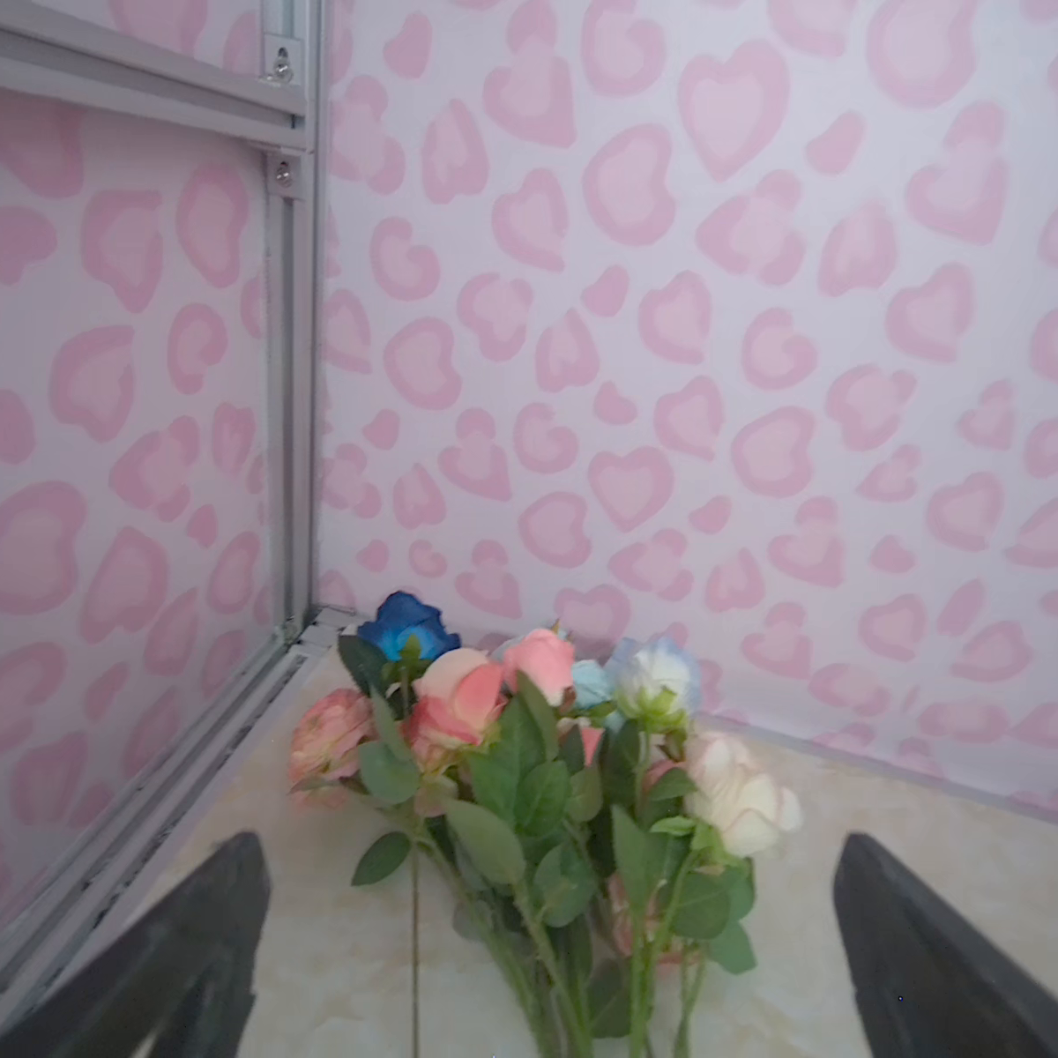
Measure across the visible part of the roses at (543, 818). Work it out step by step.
Real size ≈ 22.5 cm
Edge pixels: (456, 913), (689, 662)
Size in pixels = sqrt((689 - 456)^2 + (913 - 662)^2) = 342 px
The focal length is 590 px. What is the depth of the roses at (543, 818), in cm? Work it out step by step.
Distance = focal length * real size / size in pixels = 590 * 22.5 / 342 = 38.8 cm
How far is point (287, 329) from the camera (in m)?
0.480
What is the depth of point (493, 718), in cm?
39.8
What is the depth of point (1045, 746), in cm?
54.9
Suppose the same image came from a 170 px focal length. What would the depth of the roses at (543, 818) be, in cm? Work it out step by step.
Distance = focal length * real size / size in pixels = 170 * 22.5 / 342 = 11.2 cm
